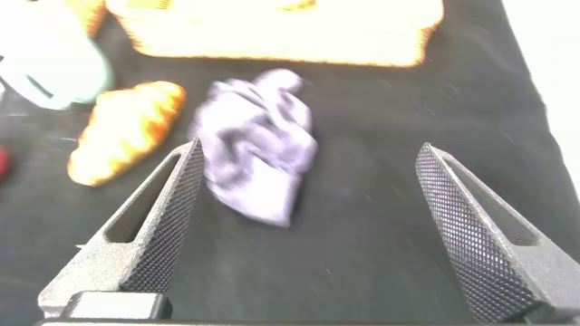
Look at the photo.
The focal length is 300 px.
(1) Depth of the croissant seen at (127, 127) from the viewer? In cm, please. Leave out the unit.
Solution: 33.6
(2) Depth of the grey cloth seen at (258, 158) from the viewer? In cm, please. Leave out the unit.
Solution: 29.7
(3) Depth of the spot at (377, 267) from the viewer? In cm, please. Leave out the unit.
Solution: 27.6
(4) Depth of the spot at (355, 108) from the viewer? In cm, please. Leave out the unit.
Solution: 36.0
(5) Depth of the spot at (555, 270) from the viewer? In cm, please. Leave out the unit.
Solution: 7.3
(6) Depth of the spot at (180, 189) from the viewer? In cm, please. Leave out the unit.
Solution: 10.4
